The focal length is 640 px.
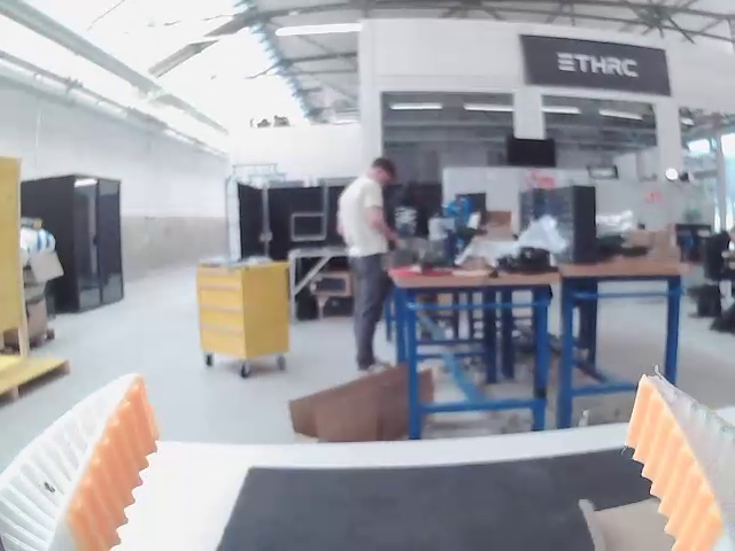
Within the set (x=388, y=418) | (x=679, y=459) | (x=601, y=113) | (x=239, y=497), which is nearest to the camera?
(x=679, y=459)

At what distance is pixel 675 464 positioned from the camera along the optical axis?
103 millimetres

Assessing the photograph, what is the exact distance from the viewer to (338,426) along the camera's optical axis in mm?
3131

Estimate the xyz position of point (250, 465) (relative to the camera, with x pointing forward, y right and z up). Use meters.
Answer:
(1.034, -0.251, -0.309)

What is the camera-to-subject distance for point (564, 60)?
506.9 centimetres

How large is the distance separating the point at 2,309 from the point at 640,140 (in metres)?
5.820

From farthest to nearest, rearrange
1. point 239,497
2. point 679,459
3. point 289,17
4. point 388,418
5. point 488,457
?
point 289,17, point 388,418, point 488,457, point 239,497, point 679,459

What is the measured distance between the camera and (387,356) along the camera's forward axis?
536.5 cm

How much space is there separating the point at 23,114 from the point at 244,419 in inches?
181.82

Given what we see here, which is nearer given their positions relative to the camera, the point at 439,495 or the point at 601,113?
the point at 439,495

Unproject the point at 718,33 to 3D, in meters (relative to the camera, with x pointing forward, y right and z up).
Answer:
(5.367, 3.424, 2.691)

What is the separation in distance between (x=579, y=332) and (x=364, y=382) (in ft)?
6.945

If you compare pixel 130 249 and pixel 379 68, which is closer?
pixel 379 68

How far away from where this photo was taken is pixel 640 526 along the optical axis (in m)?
0.474

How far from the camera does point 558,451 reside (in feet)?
3.522

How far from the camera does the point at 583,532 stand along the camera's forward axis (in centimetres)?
74.7

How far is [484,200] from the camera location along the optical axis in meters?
4.560

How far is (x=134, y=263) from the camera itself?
781.4 centimetres

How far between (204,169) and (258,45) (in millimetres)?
2768

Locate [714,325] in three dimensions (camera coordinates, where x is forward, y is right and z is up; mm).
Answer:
(5985, 3407, -413)

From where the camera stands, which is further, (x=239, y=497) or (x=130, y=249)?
(x=130, y=249)

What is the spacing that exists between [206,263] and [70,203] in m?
2.896

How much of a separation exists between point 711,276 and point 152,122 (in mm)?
7280
